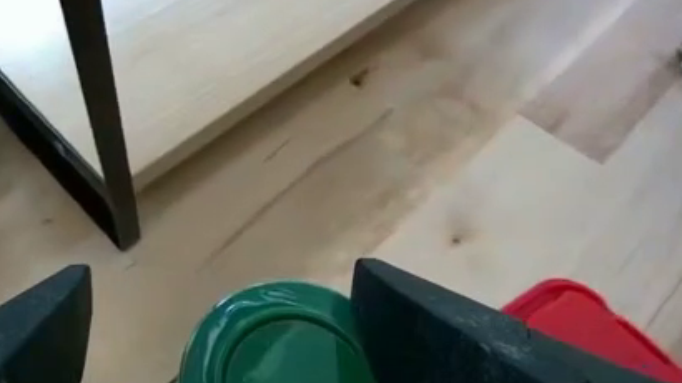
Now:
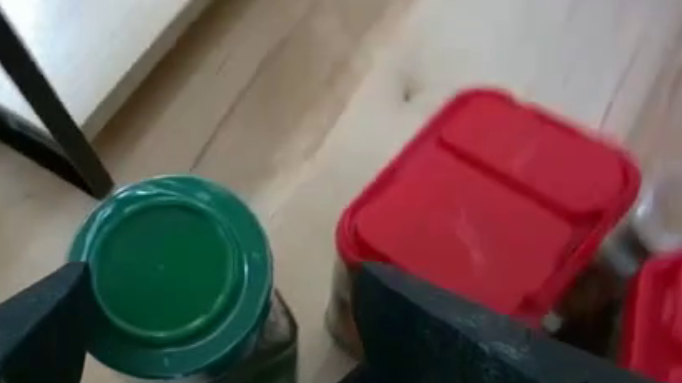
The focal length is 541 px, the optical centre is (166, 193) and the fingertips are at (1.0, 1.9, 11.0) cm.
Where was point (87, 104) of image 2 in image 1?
[146, 154]
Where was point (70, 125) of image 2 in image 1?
[125, 173]
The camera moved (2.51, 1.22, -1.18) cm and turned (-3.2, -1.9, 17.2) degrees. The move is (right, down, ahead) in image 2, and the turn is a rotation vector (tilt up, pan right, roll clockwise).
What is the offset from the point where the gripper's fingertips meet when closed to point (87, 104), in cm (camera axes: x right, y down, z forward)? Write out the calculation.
In image 1: (146, 154)
Lens distortion: small
Without the rotation = (146, 154) rotated by (3.2, 1.9, -17.2) degrees = (148, 129)
Parallax in x = 148 - 87 = 61 px
Pixels from centre = 148 - 166 = -18 px
Depth = (focal length * move right - pixels from centre * move ahead) / parallax = (541 * 2.51 - (-18) * (-1.18)) / 61 = (1357.91 - 21.24) / 61 = 1336.67 / 61 = 21.9 cm
Right of the camera = (x - centre x) * depth / focal length = (87 - 166) * 21.9 / 541 = -3.2 cm
Down from the camera = (y - centre y) * depth / focal length = (104 - 193) * 21.9 / 541 = -3.6 cm
Offset = (right, down, depth) - fingertips = (-3.2, -3.6, 21.9) - (1.0, 1.9, 11.0) = (-4.2, -5.5, 10.9) cm
Would the fingertips close on that exact spot? no
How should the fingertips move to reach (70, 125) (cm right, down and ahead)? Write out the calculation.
In image 1: (125, 173)
Lens distortion: small
Without the rotation = (125, 173) rotated by (3.2, 1.9, -17.2) degrees = (134, 154)
Parallax in x = 134 - 70 = 64 px
Pixels from centre = 134 - 166 = -32 px
Depth = (focal length * move right - pixels from centre * move ahead) / parallax = (541 * 2.51 - (-32) * (-1.18)) / 64 = (1357.91 - 37.76) / 64 = 1320.15 / 64 = 20.6 cm
Right of the camera = (x - centre x) * depth / focal length = (70 - 166) * 20.6 / 541 = -3.7 cm
Down from the camera = (y - centre y) * depth / focal length = (125 - 193) * 20.6 / 541 = -2.6 cm
Offset = (right, down, depth) - fingertips = (-3.7, -2.6, 20.6) - (1.0, 1.9, 11.0) = (-4.7, -4.5, 9.6) cm
Would the fingertips close on that exact spot? no
